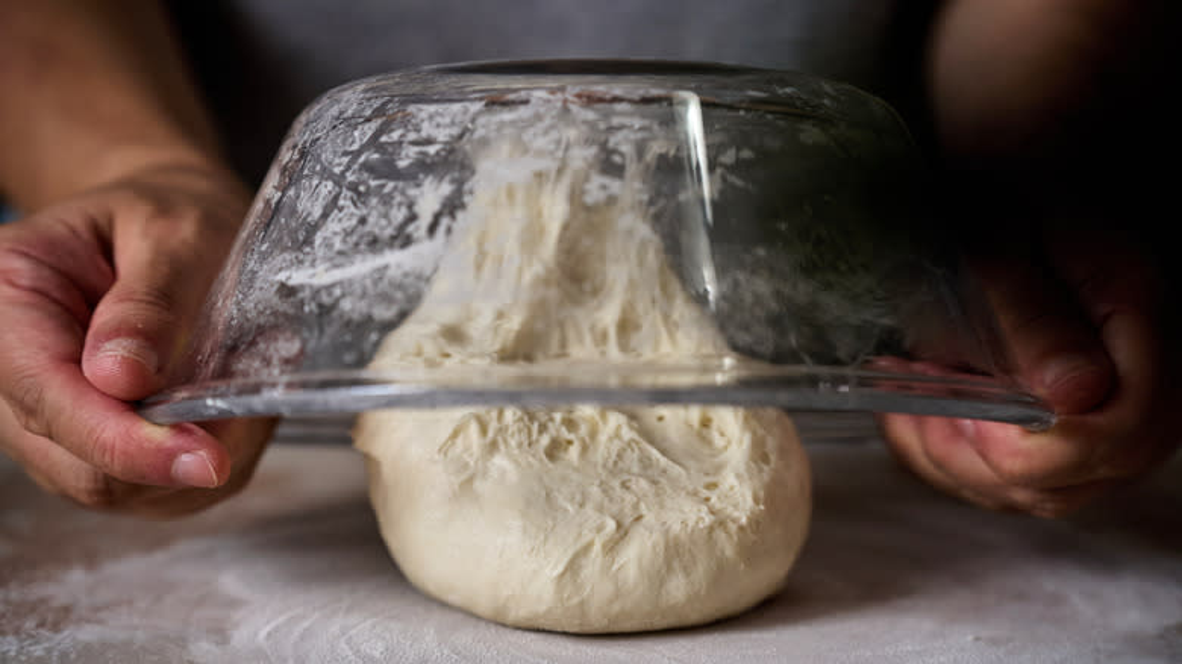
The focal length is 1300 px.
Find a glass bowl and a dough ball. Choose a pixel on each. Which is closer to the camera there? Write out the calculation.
Glass bowl: at (596, 250), depth ≈ 37.3 cm
Dough ball: at (578, 464), depth ≈ 42.3 cm
Compare the depths: 37.3 < 42.3
Answer: glass bowl
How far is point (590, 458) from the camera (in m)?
0.423
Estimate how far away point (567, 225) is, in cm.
37.0
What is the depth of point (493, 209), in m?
0.370
